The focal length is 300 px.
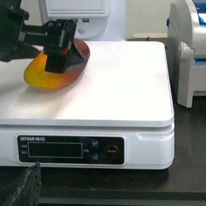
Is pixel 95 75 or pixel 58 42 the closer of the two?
pixel 58 42

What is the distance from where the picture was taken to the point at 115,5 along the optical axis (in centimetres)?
63.9

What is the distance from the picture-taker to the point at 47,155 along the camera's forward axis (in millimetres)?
387

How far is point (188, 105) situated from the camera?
54.1 centimetres

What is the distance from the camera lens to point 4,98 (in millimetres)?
426

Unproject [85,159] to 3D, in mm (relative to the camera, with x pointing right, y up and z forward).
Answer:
(-20, -70, 383)

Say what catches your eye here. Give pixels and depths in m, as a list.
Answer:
- mango (46, 82): 0.406 m

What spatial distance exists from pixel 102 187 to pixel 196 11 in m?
0.318

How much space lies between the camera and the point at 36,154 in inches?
15.31

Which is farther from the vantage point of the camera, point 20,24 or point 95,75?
point 95,75

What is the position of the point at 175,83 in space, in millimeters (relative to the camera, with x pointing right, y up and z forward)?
(135, 35, 560)

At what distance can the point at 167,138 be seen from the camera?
14.62 inches

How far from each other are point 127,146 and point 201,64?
0.215m

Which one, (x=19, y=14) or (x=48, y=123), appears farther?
(x=48, y=123)

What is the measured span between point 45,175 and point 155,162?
14.7 centimetres

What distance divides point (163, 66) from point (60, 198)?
0.833 ft

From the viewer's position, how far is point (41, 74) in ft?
1.322

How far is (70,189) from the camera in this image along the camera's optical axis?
1.282 feet
